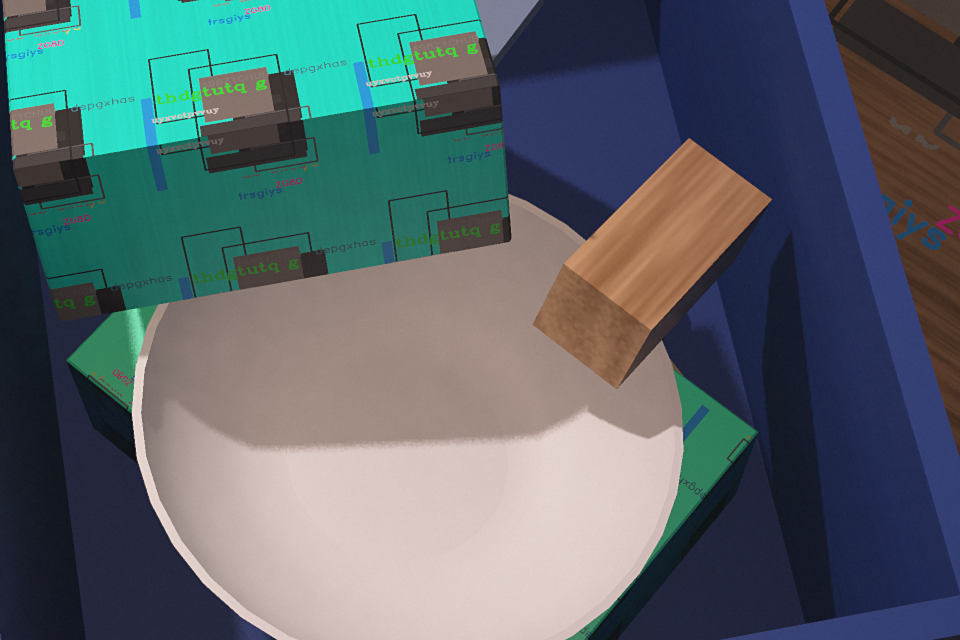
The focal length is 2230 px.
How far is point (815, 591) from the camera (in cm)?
84.7
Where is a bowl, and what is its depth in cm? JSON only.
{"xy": [405, 449], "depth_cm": 78.2}
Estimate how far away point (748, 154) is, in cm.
83.3
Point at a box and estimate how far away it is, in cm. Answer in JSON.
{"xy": [248, 141], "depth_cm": 69.6}
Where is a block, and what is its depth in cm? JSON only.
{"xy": [650, 262], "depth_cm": 74.3}
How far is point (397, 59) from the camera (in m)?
0.709
